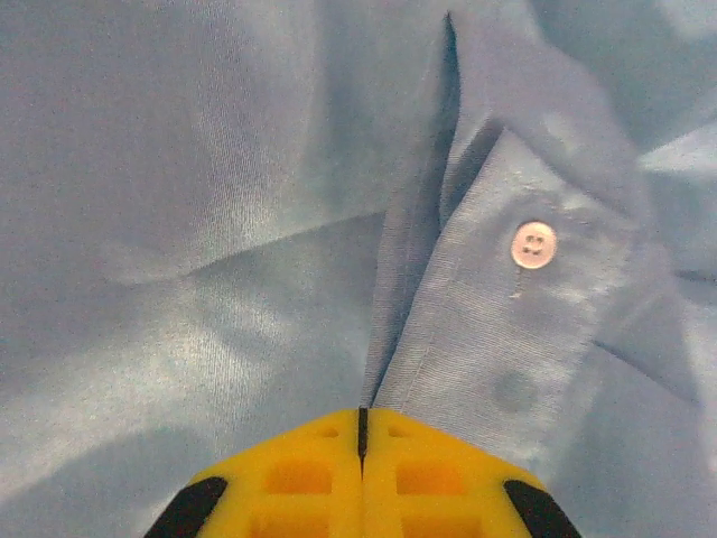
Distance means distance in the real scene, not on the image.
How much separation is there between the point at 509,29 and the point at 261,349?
0.432 ft

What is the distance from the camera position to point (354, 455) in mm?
70

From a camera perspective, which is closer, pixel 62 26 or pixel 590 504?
pixel 62 26

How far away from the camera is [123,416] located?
0.137 m

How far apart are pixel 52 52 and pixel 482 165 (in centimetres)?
12.8

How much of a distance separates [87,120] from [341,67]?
0.077 metres

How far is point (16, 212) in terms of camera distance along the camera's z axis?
125 mm

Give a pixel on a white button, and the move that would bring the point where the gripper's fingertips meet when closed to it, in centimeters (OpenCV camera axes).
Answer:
(533, 244), offset (5.3, -3.7, 4.1)

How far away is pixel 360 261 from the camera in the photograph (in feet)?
0.482

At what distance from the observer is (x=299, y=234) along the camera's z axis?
14.2 cm

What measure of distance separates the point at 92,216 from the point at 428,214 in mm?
102

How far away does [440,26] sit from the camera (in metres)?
0.140

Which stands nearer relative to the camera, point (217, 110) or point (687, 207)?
point (217, 110)

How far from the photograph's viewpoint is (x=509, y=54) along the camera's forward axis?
14.0cm

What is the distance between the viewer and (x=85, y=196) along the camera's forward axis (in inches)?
5.05

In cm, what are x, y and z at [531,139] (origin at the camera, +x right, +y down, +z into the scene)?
(5.3, -3.9, 13.4)

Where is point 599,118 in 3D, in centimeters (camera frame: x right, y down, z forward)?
(8.0, -5.0, 14.5)
